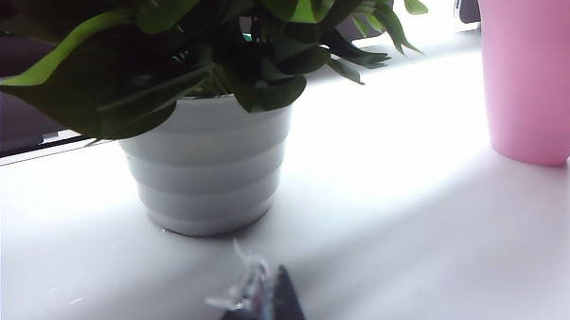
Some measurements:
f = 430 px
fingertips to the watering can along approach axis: 0.302 m.
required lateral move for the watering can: Right.
